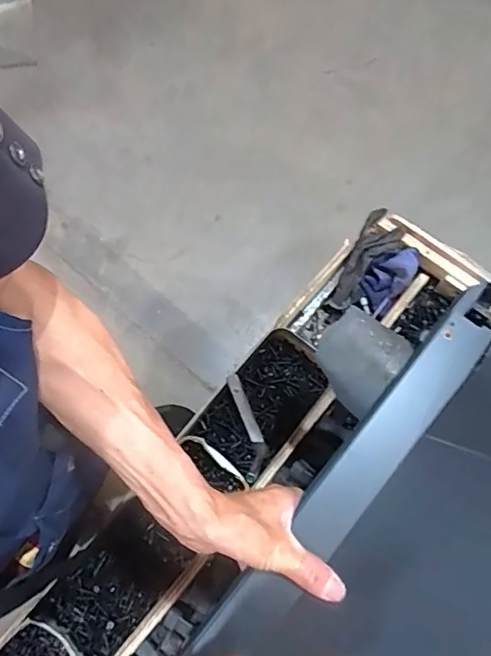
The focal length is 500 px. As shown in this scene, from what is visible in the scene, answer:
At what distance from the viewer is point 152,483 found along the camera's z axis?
414 mm

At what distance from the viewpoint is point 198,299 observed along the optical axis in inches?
57.29

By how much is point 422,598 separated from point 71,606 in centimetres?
47.8

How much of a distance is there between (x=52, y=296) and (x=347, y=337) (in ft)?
1.02

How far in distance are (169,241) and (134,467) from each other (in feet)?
4.02

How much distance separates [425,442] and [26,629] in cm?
58.3

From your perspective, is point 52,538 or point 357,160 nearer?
point 52,538

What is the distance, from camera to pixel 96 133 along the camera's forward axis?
1683mm

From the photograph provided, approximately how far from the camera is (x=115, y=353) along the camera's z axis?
0.42m

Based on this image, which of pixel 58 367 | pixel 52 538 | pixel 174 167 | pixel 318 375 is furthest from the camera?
pixel 174 167

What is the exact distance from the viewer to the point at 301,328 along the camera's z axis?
885 mm

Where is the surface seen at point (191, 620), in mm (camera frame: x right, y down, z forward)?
(-75, 396, 687)

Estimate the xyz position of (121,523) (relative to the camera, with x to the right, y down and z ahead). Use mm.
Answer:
(-185, 290, 743)

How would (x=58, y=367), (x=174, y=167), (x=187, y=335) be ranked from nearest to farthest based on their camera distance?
1. (x=58, y=367)
2. (x=187, y=335)
3. (x=174, y=167)

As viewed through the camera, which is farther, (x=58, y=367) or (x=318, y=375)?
(x=318, y=375)

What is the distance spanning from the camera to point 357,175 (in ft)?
5.90

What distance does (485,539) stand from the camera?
485 mm

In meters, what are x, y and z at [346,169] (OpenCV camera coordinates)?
(0.362, -0.571, 1.808)

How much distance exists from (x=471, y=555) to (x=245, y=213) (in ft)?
4.80

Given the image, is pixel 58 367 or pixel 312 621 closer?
pixel 58 367

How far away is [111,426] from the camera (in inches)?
16.10

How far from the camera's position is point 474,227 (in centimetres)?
177.0

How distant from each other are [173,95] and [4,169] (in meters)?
1.64
